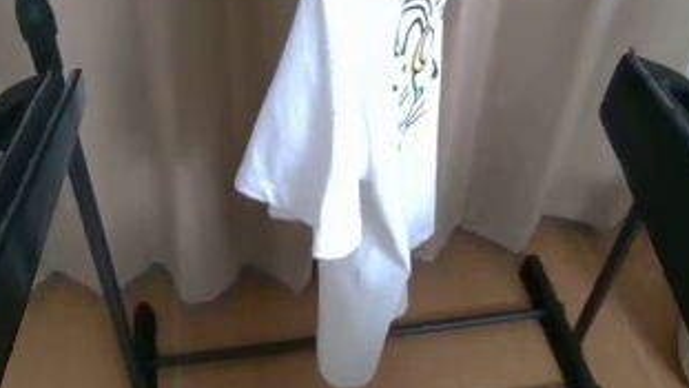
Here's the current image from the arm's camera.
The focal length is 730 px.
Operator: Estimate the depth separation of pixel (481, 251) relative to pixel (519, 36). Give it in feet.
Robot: 1.2
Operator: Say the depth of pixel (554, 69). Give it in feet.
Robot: 3.9
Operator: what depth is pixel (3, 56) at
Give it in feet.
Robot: 3.2
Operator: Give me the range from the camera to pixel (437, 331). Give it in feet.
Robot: 4.7
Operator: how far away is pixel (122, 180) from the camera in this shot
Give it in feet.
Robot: 4.0
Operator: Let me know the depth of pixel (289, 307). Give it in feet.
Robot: 4.7
